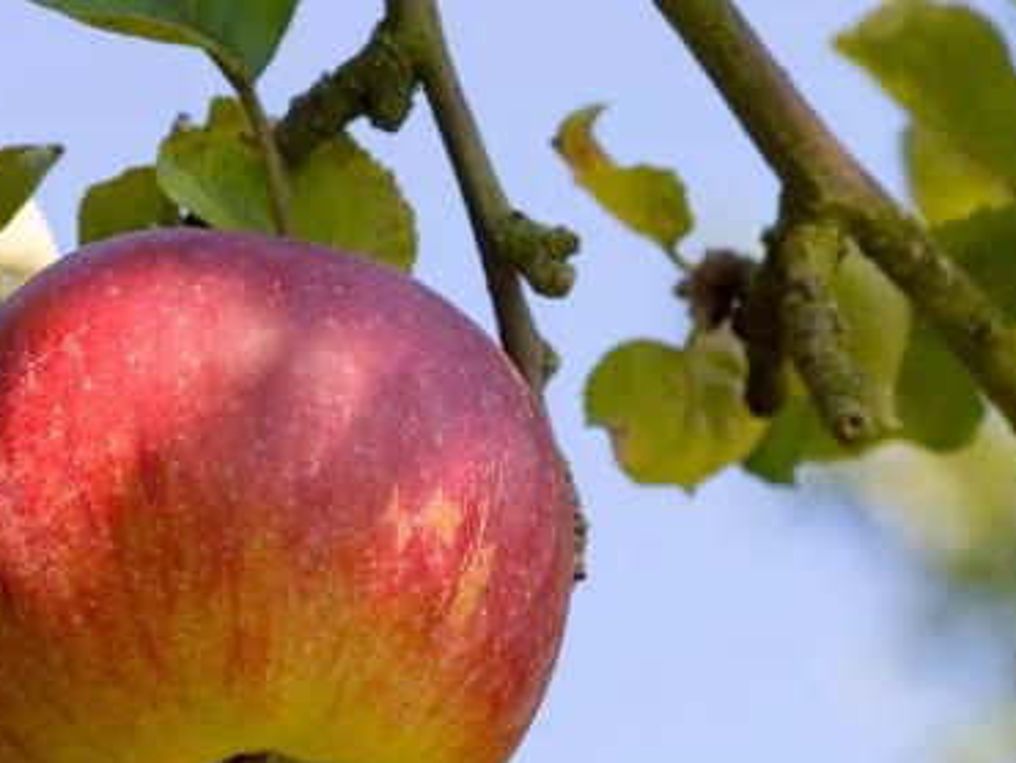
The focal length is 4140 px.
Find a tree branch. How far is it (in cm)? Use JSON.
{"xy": [822, 327], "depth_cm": 52.0}
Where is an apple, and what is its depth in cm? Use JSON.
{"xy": [229, 564], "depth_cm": 43.5}
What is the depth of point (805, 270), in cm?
52.7
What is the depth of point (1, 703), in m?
0.445
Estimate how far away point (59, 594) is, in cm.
44.0
